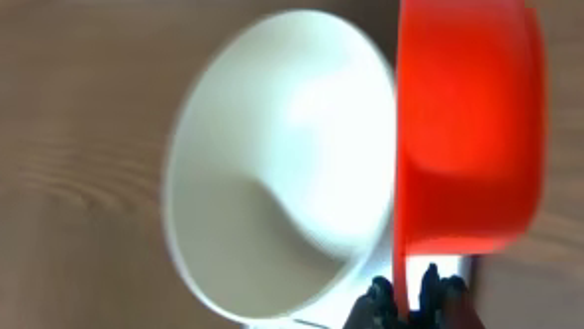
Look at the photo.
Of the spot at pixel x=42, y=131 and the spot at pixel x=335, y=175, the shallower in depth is the spot at pixel x=335, y=175.
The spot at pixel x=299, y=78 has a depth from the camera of 40.3 centimeters.
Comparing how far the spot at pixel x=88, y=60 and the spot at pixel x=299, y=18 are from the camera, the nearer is the spot at pixel x=299, y=18.
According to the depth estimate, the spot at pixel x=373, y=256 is 30.1 centimeters from the camera.
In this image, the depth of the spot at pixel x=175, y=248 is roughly 38.0 centimeters.
